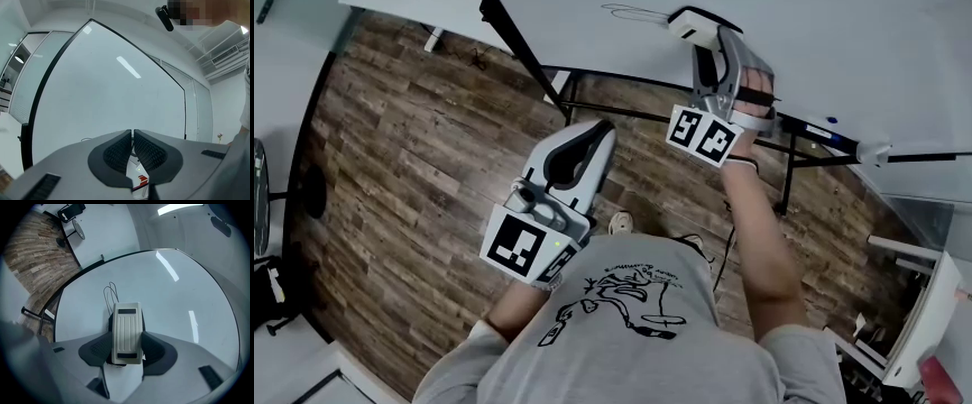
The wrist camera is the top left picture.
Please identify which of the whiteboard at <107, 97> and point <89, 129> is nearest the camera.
Point <89, 129>
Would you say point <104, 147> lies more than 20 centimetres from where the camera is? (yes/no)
No
